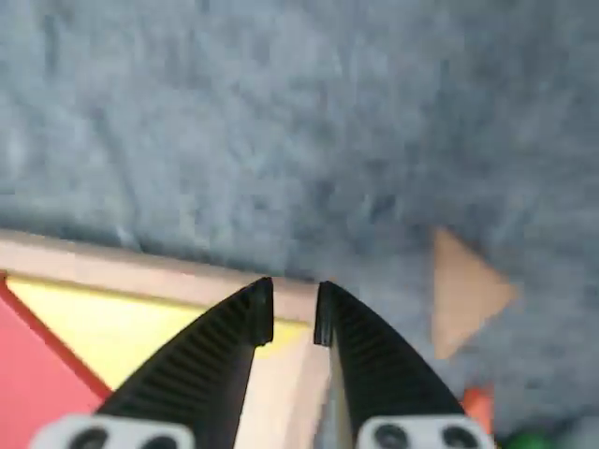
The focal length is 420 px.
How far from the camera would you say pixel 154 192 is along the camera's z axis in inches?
5.19

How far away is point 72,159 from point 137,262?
37 mm

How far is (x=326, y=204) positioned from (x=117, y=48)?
74mm

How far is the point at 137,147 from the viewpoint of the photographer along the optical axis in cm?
12.8

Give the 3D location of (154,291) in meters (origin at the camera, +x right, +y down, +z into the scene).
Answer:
(-0.044, 0.023, 0.136)

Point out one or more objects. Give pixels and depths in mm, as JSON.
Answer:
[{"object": "yellow triangle", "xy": [102, 323], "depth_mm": 140}, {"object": "tan triangle", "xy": [464, 289], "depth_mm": 133}]

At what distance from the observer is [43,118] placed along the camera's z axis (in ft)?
0.41

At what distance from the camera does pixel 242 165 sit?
128 millimetres

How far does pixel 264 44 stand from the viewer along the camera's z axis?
0.12 meters

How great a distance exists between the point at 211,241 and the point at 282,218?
2.4 cm

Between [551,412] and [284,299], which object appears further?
[551,412]

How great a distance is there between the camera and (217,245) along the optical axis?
13.7 cm

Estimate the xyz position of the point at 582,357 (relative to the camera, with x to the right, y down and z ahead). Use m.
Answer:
(0.098, 0.047, 0.144)

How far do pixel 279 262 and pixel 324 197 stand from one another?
2.6 centimetres

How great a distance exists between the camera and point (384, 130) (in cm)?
12.3

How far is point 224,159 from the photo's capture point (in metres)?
0.13

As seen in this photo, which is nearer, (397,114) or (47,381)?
(397,114)
